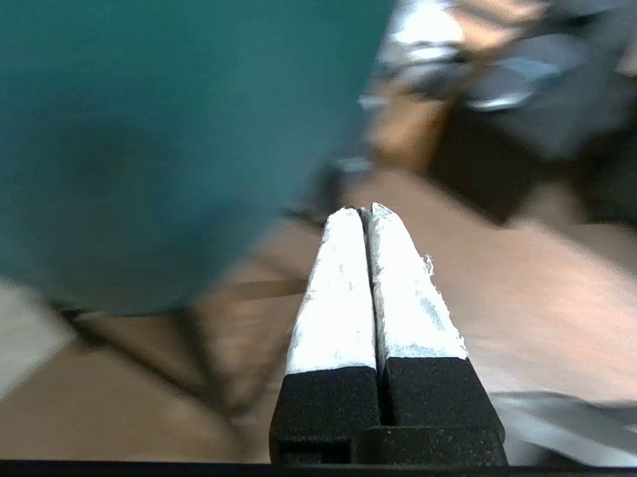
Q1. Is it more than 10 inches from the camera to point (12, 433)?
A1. Yes.

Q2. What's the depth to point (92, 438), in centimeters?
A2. ~77.7 centimeters.

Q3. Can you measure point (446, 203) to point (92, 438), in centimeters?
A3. ~91.2 centimeters.

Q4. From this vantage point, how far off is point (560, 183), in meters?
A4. ~1.143 meters.

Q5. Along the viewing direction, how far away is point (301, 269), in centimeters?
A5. ~100.2 centimeters.

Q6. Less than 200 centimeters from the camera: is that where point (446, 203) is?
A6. Yes.

